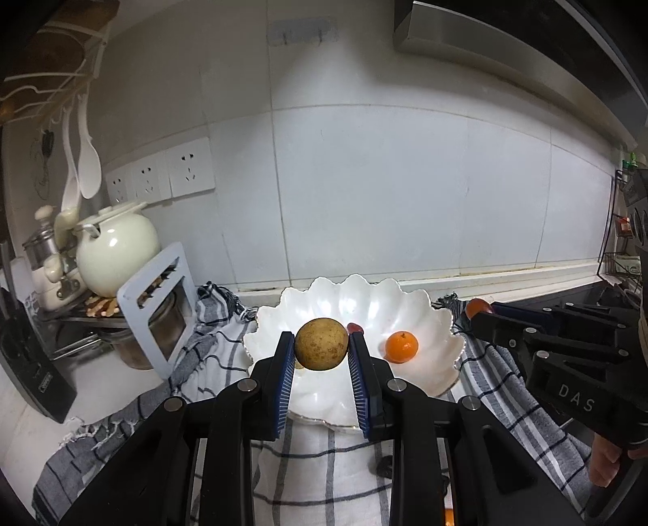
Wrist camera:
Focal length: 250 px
Prompt: In the camera view, does sliding the round yellow-brown fruit seen at column 321, row 343 toward the cream teapot mean moving it left or right?
Response: left

Prompt: Left or right: which direction should I push the cream teapot to close its gap with the photo's centre line?
Response: right

Prompt: Would an on-camera flash light the round yellow-brown fruit seen at column 321, row 343 less strongly than the cream teapot?
Response: no

